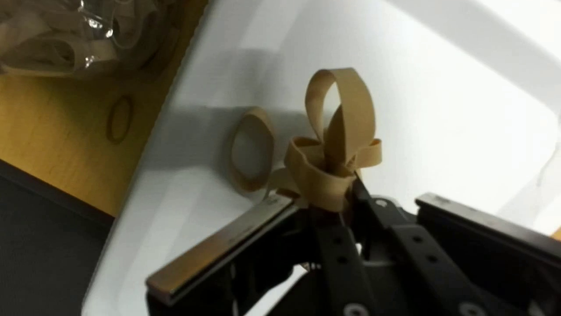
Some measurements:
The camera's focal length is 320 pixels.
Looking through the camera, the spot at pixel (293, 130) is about 7.6 in away.
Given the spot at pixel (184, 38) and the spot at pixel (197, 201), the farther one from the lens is the spot at pixel (184, 38).
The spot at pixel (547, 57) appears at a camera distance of 7.0 in.
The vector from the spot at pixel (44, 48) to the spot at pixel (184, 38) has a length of 5.5 in.
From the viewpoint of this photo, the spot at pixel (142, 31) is 8.8 in away.
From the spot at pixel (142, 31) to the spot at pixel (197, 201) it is 4.9 in.
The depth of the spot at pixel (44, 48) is 7.8 in.
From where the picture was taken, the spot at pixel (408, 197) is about 8.5 in away.
